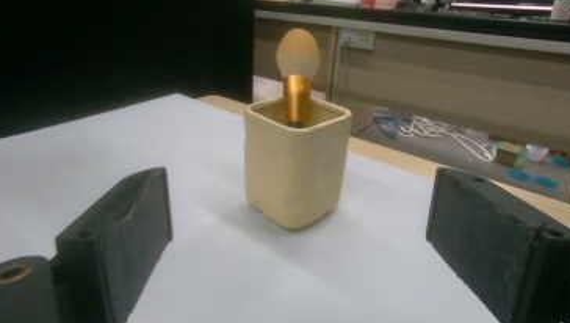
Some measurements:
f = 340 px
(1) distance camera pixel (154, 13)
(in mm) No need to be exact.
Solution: 1284 millimetres.
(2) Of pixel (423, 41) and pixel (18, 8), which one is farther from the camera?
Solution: Pixel (423, 41).
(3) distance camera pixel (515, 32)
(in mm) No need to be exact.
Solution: 907 millimetres.
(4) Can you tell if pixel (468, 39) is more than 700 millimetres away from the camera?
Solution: Yes.
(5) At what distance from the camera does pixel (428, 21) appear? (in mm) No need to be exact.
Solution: 1030 millimetres.
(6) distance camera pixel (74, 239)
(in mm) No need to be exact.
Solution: 59 millimetres.
